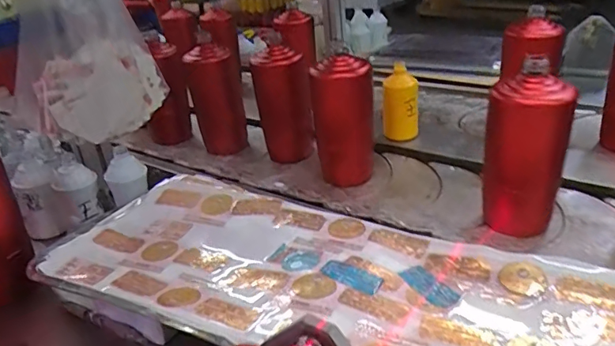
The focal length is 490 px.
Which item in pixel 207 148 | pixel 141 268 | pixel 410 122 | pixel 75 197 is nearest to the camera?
pixel 141 268

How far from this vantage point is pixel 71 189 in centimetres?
62.6

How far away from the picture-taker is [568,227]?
1.837ft

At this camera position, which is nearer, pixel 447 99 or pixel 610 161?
pixel 610 161

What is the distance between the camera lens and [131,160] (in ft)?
2.08

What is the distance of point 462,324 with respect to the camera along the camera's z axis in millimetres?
404

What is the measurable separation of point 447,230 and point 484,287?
0.14m

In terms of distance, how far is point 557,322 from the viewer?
0.40 metres

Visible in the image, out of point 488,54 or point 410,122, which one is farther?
point 488,54

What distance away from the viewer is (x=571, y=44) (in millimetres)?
1029

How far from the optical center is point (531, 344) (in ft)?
1.25

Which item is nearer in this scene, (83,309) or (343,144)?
(83,309)

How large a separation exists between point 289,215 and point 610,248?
352 millimetres

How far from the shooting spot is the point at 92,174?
2.119ft

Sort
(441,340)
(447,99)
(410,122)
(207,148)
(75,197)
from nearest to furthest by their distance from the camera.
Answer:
(441,340) → (75,197) → (410,122) → (207,148) → (447,99)

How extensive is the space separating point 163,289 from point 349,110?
32.9 centimetres

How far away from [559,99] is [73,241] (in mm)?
547

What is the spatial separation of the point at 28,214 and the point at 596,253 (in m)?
0.69

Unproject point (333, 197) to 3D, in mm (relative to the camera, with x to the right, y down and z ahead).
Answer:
(36, 33, 663)

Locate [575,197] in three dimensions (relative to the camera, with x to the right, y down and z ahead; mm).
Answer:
(331, 30, 599)

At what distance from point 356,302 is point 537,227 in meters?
0.26

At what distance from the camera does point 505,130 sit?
0.50 meters

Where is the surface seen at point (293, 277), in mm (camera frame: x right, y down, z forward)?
(-13, 100, 466)
